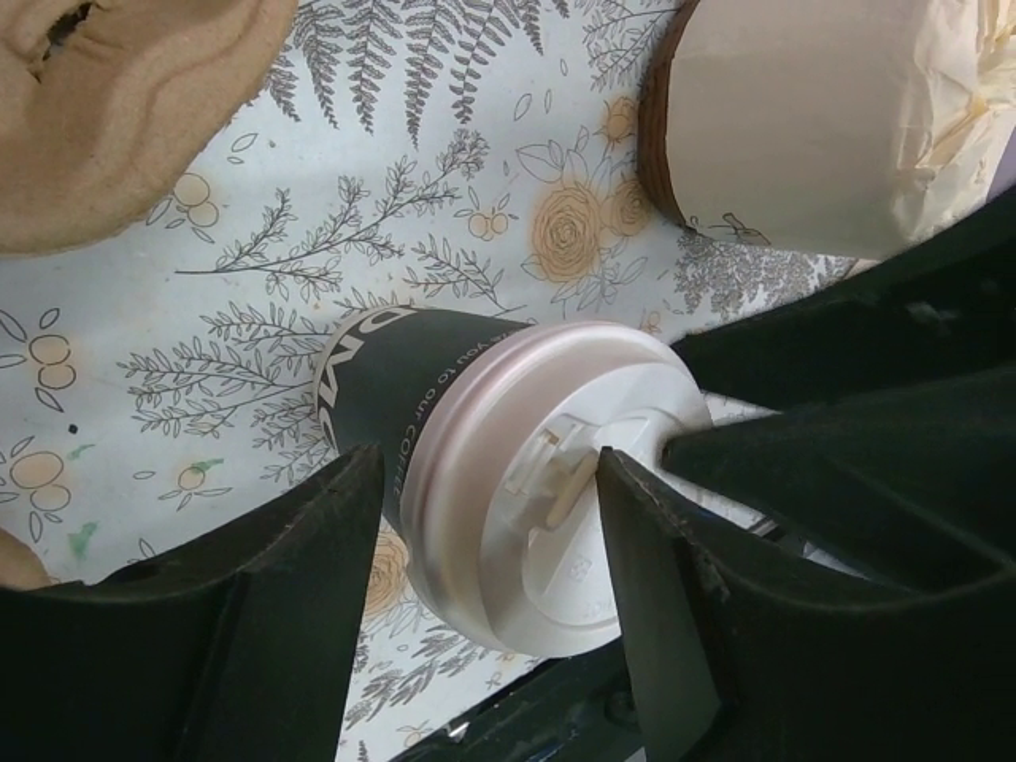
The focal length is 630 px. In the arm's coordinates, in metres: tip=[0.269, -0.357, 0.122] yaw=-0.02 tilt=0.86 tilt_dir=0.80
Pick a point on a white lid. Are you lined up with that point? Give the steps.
White lid: pixel (502, 508)
Spot straight below the gripper: (489, 461)
Offset right in the picture: about -0.009 m (measured parallel to the ground, though from here the point appears right of the landing spot)
Offset up in the picture: about -0.001 m
Picture right, in the arm's axes = (cos(yaw), sin(yaw)) = (cos(-0.02), sin(-0.02)) = (1.000, -0.020)
Picture up, in the arm's axes = (-sin(yaw), cos(yaw)) = (0.020, 1.000)
Move = offset right * picture right + offset up * picture up = -0.009 * (1.000, -0.020) + (-0.001) * (0.020, 1.000) = (-0.009, -0.001) m
Target = tip + move = (0.269, -0.357) + (-0.009, -0.001) = (0.260, -0.358) m
Distance to move = sqrt((-0.009)^2 + (-0.001)^2) = 0.009 m
Lined up (within 0.02 m)? 0.009 < 0.02, so yes
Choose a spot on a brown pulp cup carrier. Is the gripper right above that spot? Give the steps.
Brown pulp cup carrier: pixel (107, 118)
Spot straight below the gripper: (489, 461)
Offset right in the picture: about -0.064 m
Offset up in the picture: about 0.076 m
Picture right, in the arm's axes = (cos(yaw), sin(yaw)) = (cos(-0.02), sin(-0.02)) = (1.000, -0.020)
Picture up, in the arm's axes = (-sin(yaw), cos(yaw)) = (0.020, 1.000)
Move = offset right * picture right + offset up * picture up = -0.064 * (1.000, -0.020) + 0.076 * (0.020, 1.000) = (-0.062, 0.077) m
Target = tip + move = (0.269, -0.357) + (-0.062, 0.077) = (0.207, -0.280) m
Distance to move = sqrt((-0.062)^2 + 0.077^2) = 0.099 m
Lined up (within 0.02 m)? 0.099 >= 0.02, so no
